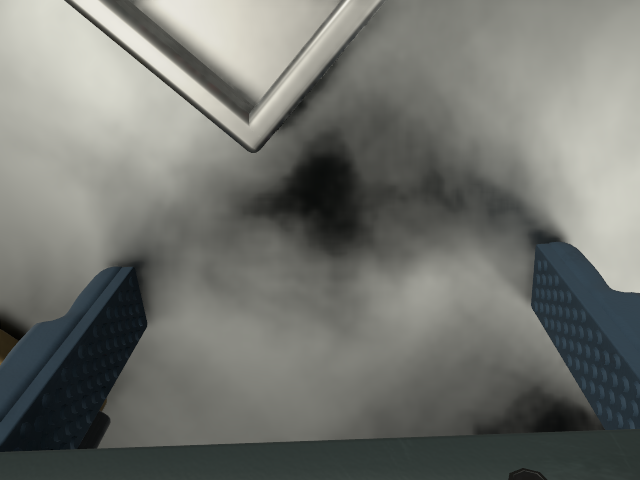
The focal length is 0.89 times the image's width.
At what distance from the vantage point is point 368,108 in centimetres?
14.4

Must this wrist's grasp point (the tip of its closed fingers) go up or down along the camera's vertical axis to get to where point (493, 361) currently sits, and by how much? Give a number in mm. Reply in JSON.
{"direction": "down", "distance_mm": 23}

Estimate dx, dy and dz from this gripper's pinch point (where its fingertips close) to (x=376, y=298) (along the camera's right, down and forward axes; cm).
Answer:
(1.2, 0.4, 0.2)

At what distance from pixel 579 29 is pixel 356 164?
0.201ft

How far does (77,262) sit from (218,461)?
4.29 inches

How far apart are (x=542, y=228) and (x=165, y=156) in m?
0.102

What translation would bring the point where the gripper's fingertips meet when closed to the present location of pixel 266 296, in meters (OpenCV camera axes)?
(-0.019, 0.003, 0.003)

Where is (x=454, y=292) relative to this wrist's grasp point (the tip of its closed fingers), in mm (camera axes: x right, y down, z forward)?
(35, 2, 0)

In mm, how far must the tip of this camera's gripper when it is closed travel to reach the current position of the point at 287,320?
18

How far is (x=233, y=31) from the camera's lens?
0.426 feet

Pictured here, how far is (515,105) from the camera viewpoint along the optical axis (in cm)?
14.2

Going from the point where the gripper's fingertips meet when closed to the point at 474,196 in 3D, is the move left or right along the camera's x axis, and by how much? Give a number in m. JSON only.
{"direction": "right", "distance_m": 0.037}

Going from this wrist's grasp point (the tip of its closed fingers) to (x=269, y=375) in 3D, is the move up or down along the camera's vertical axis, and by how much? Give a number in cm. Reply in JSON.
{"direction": "down", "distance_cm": 2.9}

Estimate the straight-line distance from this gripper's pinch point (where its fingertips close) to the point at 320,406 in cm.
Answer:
4.4

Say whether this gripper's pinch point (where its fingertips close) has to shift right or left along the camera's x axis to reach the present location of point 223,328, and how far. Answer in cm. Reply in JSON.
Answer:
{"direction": "left", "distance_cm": 3.3}

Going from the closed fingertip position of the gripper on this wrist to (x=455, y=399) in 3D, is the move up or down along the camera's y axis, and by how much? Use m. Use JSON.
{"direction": "down", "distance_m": 0.037}

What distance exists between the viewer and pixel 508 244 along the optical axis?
15.7 centimetres

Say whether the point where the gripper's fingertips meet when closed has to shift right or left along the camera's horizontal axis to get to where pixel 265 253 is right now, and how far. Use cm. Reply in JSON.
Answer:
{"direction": "left", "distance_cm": 1.9}

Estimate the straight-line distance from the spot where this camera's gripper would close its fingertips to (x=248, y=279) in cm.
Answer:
2.4

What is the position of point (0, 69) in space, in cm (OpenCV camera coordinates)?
(-7.9, -4.2, 14.3)
